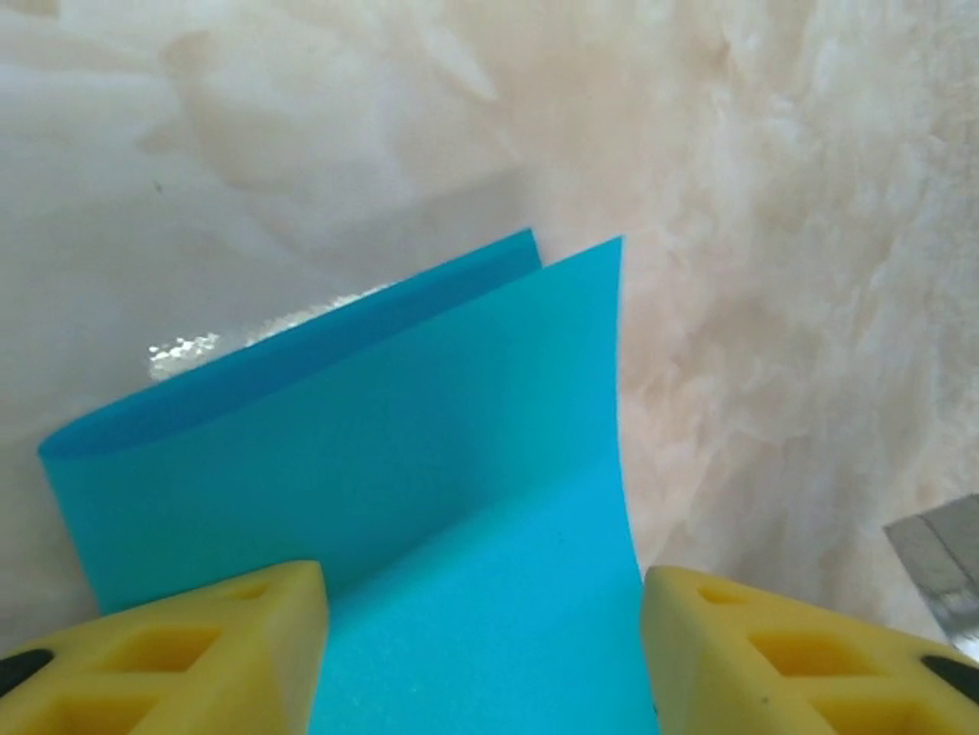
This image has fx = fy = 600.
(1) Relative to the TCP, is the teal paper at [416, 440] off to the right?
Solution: nope
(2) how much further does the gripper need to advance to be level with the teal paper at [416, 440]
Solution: 2.7 cm
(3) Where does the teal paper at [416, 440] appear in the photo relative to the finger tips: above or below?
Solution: above
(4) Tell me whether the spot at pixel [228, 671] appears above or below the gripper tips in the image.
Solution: below
